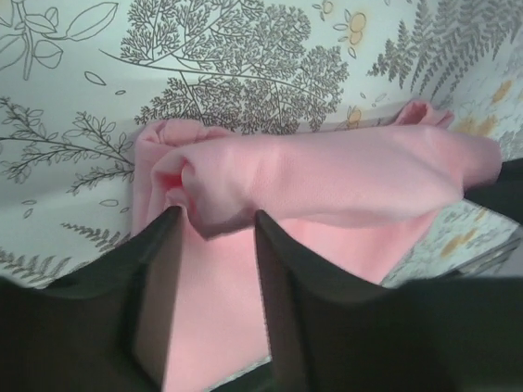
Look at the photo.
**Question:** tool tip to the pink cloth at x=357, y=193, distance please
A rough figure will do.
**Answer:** 7cm

